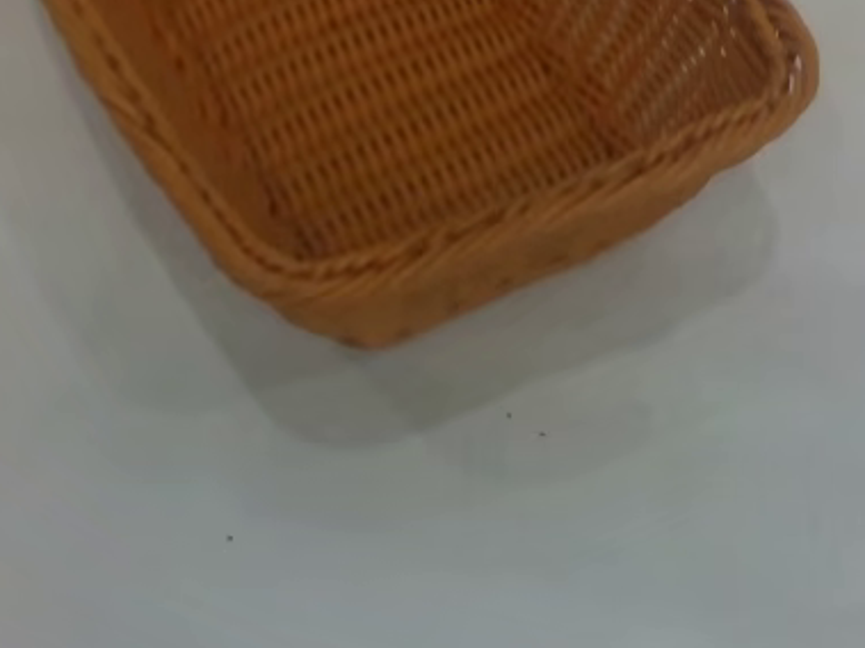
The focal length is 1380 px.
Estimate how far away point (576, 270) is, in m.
0.49
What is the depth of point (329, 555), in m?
0.45
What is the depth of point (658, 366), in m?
0.48
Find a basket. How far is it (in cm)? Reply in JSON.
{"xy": [409, 81], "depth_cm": 52.6}
